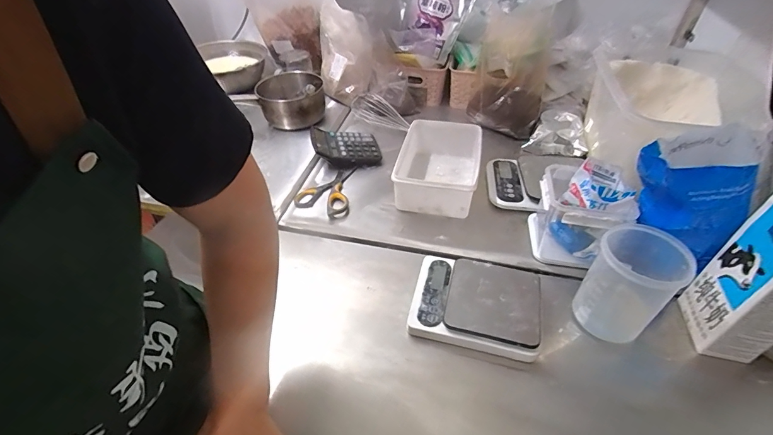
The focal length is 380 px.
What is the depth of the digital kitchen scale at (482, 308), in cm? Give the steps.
Endpoints: (414, 289), (541, 321)
Actual span ≈ 18.5 cm
Apparent span = √((541 − 414)² + (321 − 289)²) = 131 px
Depth = focal length × actual span ÷ apparent span = 380 × 18.5 ÷ 131 = 53.7 cm
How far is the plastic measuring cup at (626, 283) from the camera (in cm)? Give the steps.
Endpoints: (671, 235), (582, 327)
Actual span ≈ 16.7 cm
Apparent span = √((671 − 582)² + (327 − 235)²) = 128 px
Depth = focal length × actual span ÷ apparent span = 380 × 16.7 ÷ 128 = 49.6 cm
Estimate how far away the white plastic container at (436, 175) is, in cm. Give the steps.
Endpoints: (436, 120), (436, 215)
Actual span ≈ 18.5 cm
Apparent span = 215 − 120 = 95 px
Depth = focal length × actual span ÷ apparent span = 380 × 18.5 ÷ 95 = 74.0 cm
